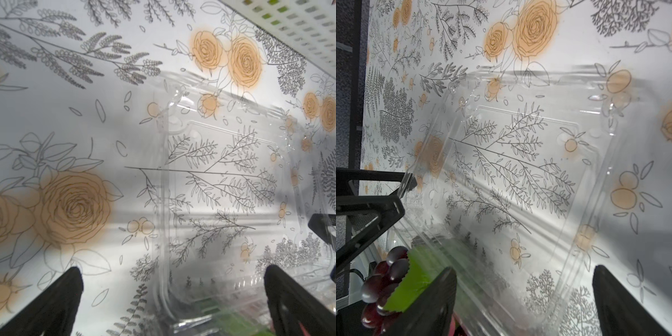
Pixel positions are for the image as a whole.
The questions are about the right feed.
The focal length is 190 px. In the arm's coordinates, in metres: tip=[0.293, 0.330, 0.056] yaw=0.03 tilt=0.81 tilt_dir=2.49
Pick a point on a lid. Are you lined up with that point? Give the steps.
Lid: at (527, 162)
Where the gripper would land if lowered vertically: (562, 249)
Gap right in the image: about -0.030 m
Gap up in the image: about 0.056 m
Image right, in the arm's axes = (cos(yaw), sin(yaw)) = (cos(0.03), sin(0.03)) = (1.000, 0.030)
Image up, in the arm's axes = (-sin(yaw), cos(yaw)) = (-0.030, 1.000)
Move = gap right * image right + gap up * image up = -0.030 * (1.000, 0.030) + 0.056 * (-0.030, 1.000) = (-0.032, 0.055) m
New position = tip + move = (0.293, 0.330) + (-0.032, 0.055) = (0.261, 0.385) m
Distance to move = sqrt((-0.032)^2 + 0.055^2) = 0.064 m
Lined up (within 0.02 m)? 0.064 >= 0.02, so no
